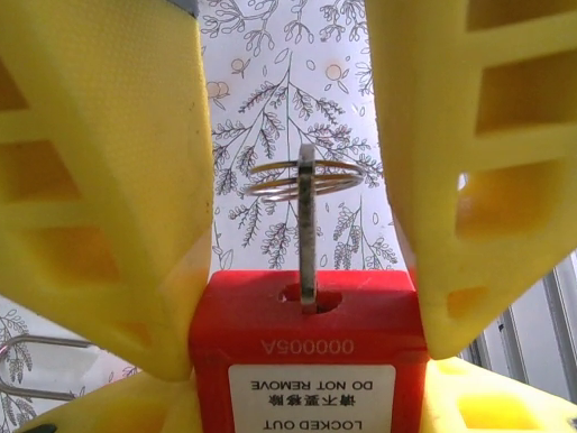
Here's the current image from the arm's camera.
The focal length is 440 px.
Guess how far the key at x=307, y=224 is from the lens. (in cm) Somewhere near 7 centimetres.
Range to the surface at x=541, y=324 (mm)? The surface at x=541, y=324 sits about 234 millimetres away.
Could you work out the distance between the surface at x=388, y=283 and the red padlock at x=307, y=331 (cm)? Straight line: 2 centimetres.
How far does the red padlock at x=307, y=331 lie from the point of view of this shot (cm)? Approximately 7 centimetres.
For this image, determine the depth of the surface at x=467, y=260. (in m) Maybe 0.05 metres.
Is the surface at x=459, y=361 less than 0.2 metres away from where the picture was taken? Yes.
